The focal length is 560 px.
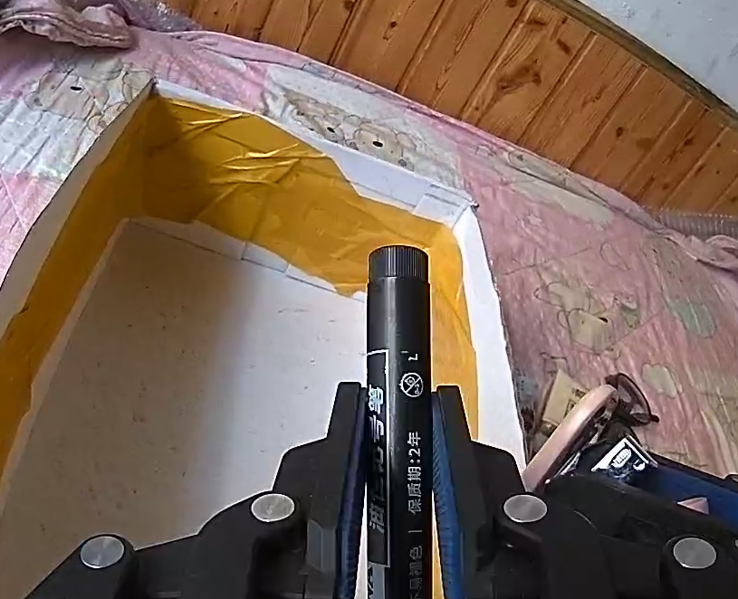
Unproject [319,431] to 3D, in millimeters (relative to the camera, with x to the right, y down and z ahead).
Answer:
(-31, 83, 342)

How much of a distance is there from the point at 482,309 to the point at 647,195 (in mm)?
623

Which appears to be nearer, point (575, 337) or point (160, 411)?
point (160, 411)

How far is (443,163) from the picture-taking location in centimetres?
63.7

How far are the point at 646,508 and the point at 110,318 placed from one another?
0.313 m

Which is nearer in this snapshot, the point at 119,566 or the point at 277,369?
the point at 119,566

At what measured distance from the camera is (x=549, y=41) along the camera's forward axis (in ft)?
2.003

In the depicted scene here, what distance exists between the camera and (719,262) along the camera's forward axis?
2.575ft

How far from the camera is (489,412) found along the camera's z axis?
26.1cm

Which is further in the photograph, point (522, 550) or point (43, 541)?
point (43, 541)

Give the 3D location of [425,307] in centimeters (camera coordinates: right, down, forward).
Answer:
(1.2, 0.2, 12.2)

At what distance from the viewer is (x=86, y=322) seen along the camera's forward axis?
31.4cm

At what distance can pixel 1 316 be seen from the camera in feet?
0.617

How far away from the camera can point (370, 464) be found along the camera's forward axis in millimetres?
111

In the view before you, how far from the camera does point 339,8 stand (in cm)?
58.9

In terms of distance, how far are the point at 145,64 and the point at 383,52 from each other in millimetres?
285
